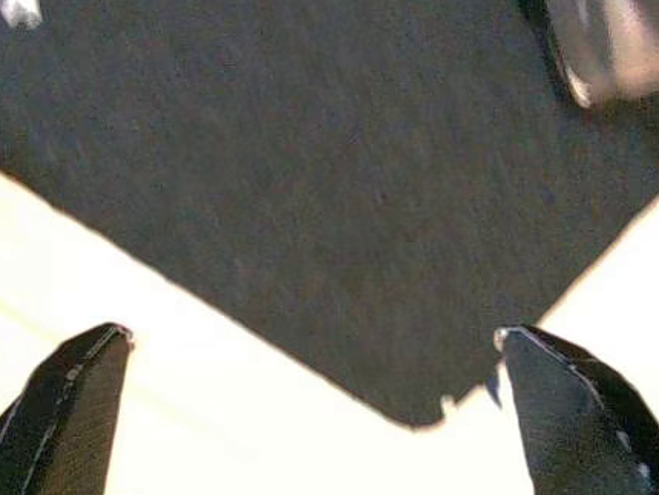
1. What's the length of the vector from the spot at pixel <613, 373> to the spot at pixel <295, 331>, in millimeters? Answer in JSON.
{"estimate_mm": 366}
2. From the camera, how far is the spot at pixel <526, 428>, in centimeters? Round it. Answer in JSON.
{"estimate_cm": 10}
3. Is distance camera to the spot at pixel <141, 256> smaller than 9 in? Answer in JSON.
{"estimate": false}
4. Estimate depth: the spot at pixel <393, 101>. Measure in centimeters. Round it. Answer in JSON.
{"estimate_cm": 39}
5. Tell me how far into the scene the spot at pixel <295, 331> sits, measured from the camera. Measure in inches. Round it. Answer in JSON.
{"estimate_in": 18}
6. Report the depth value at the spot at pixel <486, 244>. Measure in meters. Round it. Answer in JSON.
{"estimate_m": 0.42}
